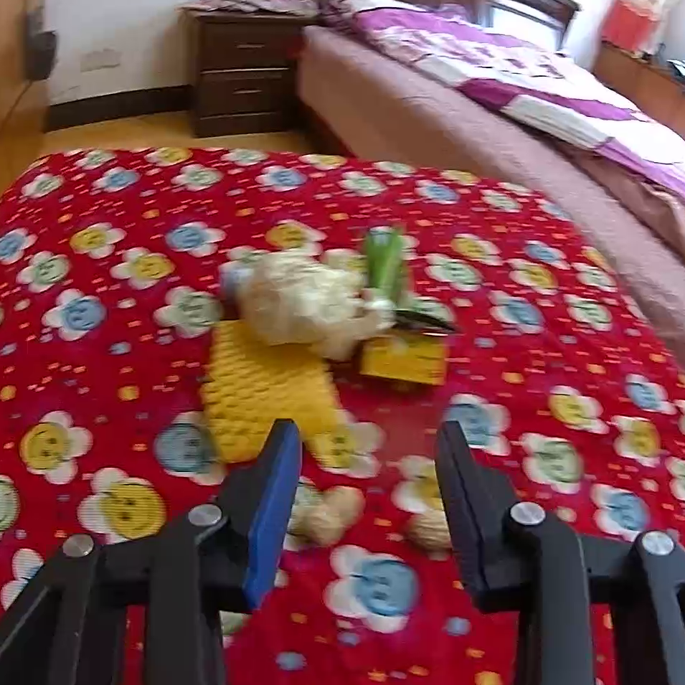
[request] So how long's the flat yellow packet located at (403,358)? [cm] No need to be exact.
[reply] Around 5 cm, longest side.
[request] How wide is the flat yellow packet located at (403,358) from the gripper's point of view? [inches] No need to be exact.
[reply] roughly 1 in
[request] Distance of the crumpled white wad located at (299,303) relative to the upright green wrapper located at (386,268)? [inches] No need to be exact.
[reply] Roughly 2 in in a straight line.
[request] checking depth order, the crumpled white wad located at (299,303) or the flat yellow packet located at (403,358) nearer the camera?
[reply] The crumpled white wad.
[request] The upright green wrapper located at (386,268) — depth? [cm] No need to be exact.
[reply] Maybe 23 cm.
